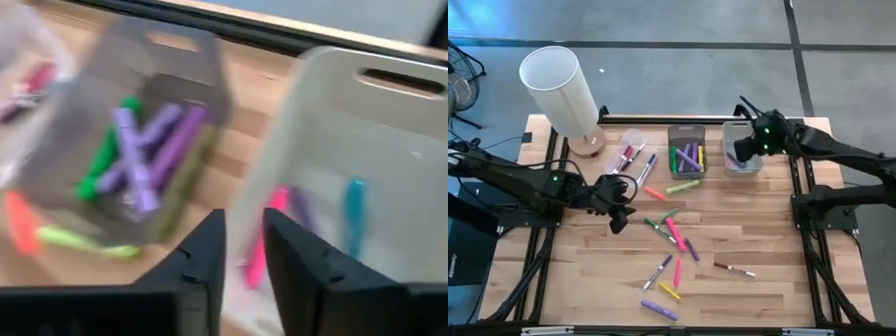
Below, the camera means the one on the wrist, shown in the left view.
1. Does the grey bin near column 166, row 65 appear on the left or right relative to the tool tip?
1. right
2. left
2
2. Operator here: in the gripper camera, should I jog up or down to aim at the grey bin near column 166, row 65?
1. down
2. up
2
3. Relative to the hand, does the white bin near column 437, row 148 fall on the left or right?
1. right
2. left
1
